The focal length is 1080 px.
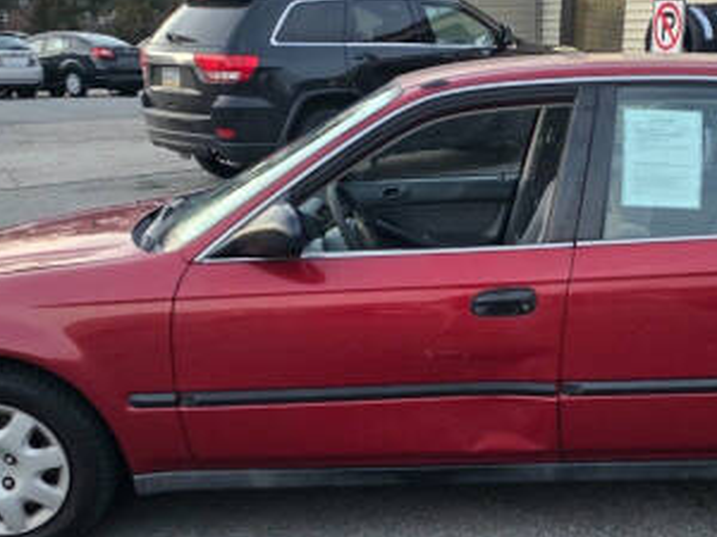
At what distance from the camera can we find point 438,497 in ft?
12.6

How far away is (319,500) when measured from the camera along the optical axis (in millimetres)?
3903

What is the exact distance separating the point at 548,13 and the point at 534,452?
1521 centimetres

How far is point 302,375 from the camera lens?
336cm

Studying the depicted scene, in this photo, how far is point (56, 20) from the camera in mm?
43684

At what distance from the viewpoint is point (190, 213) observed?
12.7 feet

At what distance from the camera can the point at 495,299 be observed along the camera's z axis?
3.25 metres

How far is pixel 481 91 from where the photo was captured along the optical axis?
11.5 ft

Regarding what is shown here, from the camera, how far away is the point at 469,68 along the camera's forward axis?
372 centimetres

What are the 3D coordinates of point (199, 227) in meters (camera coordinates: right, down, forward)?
(-0.50, -0.13, 3.57)

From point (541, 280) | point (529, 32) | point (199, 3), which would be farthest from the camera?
point (529, 32)

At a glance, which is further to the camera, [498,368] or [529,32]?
[529,32]

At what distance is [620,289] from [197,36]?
268 inches

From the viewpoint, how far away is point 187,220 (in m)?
3.75

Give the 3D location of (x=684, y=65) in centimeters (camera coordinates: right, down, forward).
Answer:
(105, -66, 344)

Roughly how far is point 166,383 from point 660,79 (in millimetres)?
1825

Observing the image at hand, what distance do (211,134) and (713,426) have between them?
21.2 ft

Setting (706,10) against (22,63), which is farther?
(22,63)

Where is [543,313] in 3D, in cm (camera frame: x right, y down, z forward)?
(56, 14, 324)

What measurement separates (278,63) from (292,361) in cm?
602

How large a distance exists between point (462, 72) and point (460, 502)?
1.49 m

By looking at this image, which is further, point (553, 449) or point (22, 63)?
point (22, 63)

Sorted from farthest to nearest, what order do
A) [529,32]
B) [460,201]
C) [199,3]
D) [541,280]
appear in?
[529,32], [199,3], [460,201], [541,280]
